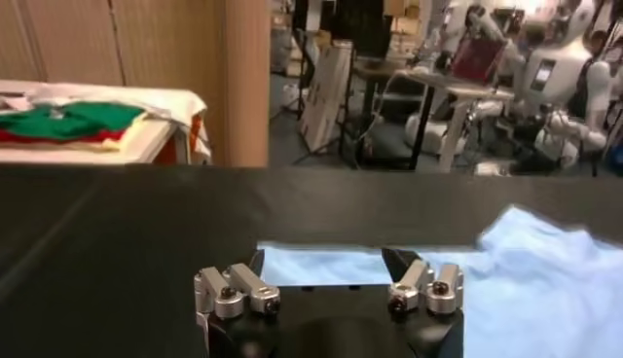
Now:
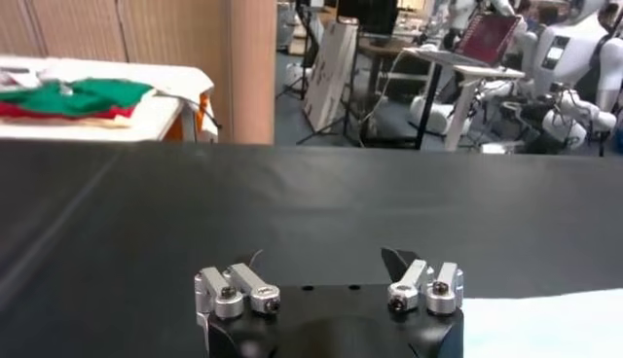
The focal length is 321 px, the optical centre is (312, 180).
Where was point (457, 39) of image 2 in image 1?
[448, 62]
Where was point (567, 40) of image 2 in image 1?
[553, 63]
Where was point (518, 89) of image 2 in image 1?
[509, 110]
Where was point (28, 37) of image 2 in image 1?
[28, 62]
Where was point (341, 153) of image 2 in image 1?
[329, 175]
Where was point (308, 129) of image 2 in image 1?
[304, 149]
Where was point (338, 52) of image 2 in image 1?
[333, 74]
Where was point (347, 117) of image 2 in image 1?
[342, 137]
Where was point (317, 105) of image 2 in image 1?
[313, 126]
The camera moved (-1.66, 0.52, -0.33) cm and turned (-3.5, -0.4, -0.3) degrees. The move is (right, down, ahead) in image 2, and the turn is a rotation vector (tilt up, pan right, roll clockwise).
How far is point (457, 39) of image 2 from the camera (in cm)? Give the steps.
In image 1: (448, 62)
Lens distortion: small
Corrected for the turn = (448, 62) rotated by (3.5, 0.4, 0.3) degrees = (455, 40)
Parallax in x = 455 − 457 = -2 px, too small to triangulate
Depth ≈ 258.7 cm
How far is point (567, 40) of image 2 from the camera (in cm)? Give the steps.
In image 1: (553, 63)
Lens distortion: small
Corrected for the turn = (553, 63) rotated by (3.5, 0.4, 0.3) degrees = (563, 41)
Parallax in x = 563 − 567 = -4 px, too small to triangulate
Depth ≈ 161.4 cm
